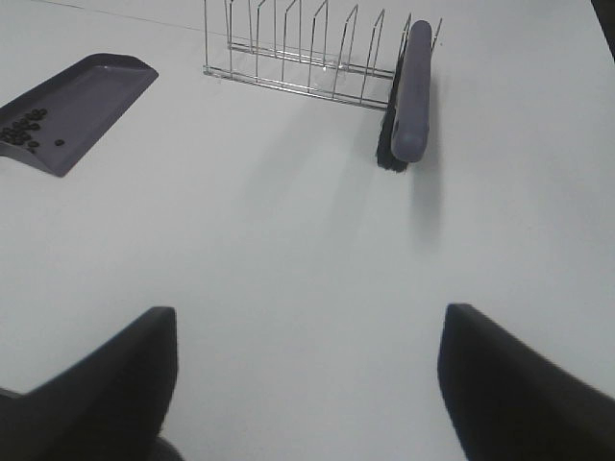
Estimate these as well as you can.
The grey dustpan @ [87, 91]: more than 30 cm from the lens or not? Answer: Yes.
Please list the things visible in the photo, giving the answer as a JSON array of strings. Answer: ["dustpan", "small dark pieces", "brush", "wire rack", "white surface", "gripper fingers"]
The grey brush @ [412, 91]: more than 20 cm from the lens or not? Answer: Yes.
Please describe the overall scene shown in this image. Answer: The image shows a mostly empty white surface viewed from above, with the dark, blurred tips of a gripper at the lower edge. Toward the far side are a grey dustpan holding small dark pieces, a metal wire rack, and a grey brush with black bristles.
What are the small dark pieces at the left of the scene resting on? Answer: The small dark pieces are resting on the grey dustpan.
